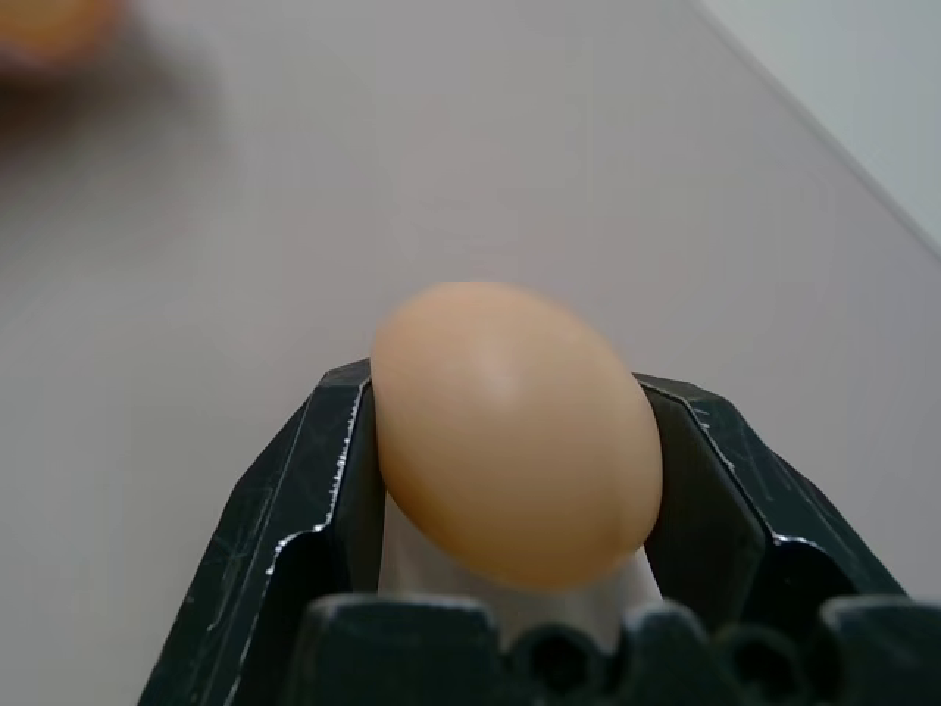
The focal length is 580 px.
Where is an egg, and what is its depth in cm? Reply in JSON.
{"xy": [518, 437], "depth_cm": 7.2}
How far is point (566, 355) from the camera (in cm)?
7.9
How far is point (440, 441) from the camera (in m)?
0.07
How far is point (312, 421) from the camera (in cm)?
7.1
